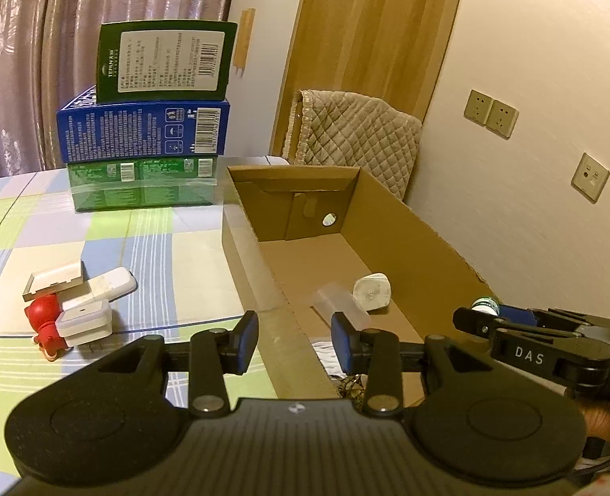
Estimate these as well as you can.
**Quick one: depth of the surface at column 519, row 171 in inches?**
Roughly 24.1 inches.

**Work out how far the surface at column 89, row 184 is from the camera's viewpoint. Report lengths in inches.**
Roughly 15.1 inches.

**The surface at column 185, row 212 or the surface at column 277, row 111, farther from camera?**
The surface at column 277, row 111.

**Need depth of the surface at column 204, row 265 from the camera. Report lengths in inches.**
Roughly 15.6 inches.

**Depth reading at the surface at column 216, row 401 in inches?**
Roughly 2.4 inches.

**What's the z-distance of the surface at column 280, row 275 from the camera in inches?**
Roughly 16.3 inches.

